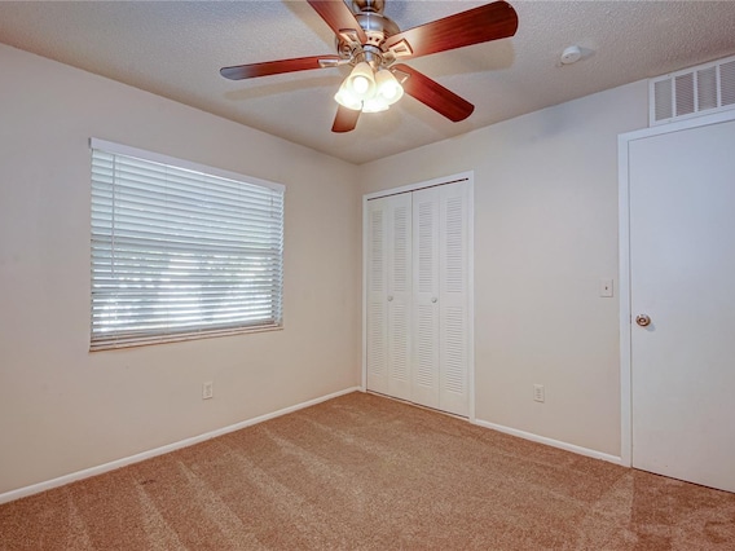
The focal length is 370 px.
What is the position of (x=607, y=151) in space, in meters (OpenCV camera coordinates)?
(1.60, -0.82, 2.42)

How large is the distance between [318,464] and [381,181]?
2.66 m

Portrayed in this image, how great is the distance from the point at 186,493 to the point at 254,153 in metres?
2.46

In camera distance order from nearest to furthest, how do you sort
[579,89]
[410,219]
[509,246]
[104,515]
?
[104,515] < [579,89] < [509,246] < [410,219]

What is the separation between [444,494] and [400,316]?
1788mm

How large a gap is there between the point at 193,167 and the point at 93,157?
0.59 m

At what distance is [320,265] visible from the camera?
11.9 feet

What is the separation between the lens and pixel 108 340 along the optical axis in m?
2.39

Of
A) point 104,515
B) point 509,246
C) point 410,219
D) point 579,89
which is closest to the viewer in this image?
point 104,515

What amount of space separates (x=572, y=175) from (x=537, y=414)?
1.75 meters

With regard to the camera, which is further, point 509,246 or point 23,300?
point 509,246

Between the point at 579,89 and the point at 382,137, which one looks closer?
the point at 579,89

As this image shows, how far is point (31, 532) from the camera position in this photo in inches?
70.7

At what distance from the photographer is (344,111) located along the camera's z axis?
6.30 ft

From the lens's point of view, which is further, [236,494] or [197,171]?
[197,171]

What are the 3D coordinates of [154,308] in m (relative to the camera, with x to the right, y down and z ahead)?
(-1.46, 0.23, 2.59)

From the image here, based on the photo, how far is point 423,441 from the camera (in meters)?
2.72

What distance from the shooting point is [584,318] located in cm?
250

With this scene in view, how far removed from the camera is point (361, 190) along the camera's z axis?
4015 mm

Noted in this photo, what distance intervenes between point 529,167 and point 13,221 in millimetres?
3288

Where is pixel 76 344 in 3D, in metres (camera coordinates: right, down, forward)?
(-1.73, 0.41, 2.27)

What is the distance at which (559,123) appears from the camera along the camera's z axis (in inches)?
103

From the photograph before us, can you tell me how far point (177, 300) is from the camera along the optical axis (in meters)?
2.70
